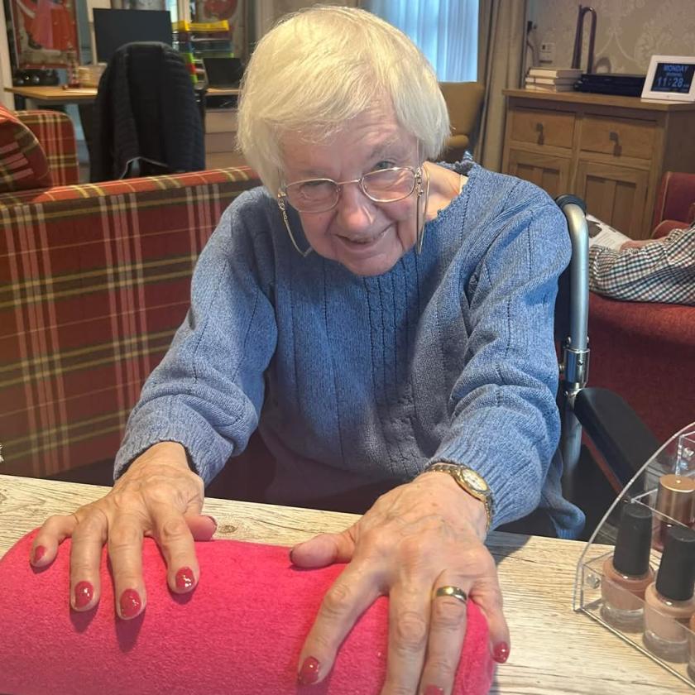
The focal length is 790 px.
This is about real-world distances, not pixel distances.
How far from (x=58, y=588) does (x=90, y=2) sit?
5350 millimetres

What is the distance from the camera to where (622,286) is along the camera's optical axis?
80.2 inches

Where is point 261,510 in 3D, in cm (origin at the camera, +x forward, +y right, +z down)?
(82, -9, 17)

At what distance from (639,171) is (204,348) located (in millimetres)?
3530

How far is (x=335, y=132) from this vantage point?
36.5 inches

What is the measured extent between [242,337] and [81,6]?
15.7 feet

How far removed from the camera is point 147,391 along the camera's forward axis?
98cm

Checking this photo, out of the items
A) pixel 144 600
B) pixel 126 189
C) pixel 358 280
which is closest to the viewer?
pixel 144 600

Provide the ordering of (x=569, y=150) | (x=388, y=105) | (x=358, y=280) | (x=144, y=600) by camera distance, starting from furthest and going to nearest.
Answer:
(x=569, y=150)
(x=358, y=280)
(x=388, y=105)
(x=144, y=600)

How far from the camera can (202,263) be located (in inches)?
45.5

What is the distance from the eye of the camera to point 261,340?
113 cm

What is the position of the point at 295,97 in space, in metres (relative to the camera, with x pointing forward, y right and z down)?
(0.93, -0.06, -0.29)

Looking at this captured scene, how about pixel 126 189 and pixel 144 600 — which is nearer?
pixel 144 600

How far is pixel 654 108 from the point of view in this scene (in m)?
3.84

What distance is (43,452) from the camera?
1.97m

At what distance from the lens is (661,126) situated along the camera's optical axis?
3.85 metres

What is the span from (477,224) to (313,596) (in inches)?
27.2

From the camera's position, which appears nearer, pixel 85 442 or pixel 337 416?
pixel 337 416

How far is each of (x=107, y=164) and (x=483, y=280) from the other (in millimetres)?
3288

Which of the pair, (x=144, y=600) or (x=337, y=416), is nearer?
(x=144, y=600)

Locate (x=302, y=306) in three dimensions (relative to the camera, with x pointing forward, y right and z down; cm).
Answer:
(115, -7, -6)

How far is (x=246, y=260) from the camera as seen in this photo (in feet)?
3.77

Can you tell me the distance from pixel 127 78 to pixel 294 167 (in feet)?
9.92
